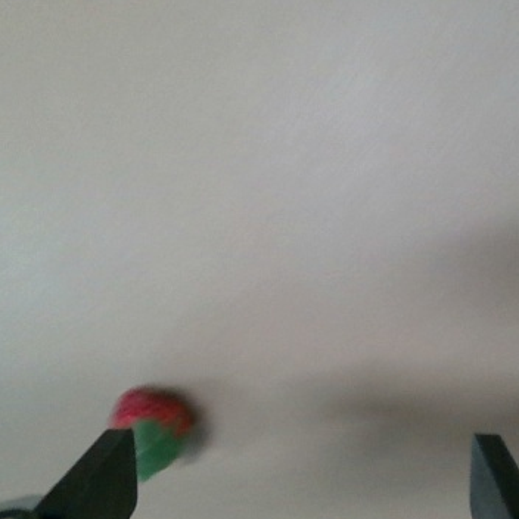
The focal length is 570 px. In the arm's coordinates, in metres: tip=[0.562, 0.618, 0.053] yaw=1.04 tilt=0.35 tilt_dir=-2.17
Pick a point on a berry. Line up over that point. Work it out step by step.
Berry: pixel (151, 420)
Spot straight below the gripper: (365, 382)
Error right in the image ≈ -0.086 m
Error up in the image ≈ -0.021 m
Image right, in the arm's axes = (cos(yaw), sin(yaw)) = (cos(1.04), sin(1.04)) = (0.506, 0.862)
Image up, in the arm's axes = (-sin(yaw), cos(yaw)) = (-0.862, 0.506)
Move = error right × image right + error up × image up = -0.086 × (0.506, 0.862) + (-0.021) × (-0.862, 0.506) = (-0.025, -0.085) m
New position = tip + move = (0.562, 0.618) + (-0.025, -0.085) = (0.537, 0.533) m
Distance to move = √((-0.025)² + (-0.085)²) = 0.089 m
Lined up already (within 0.02 m)? 0.089 ≥ 0.02, so no
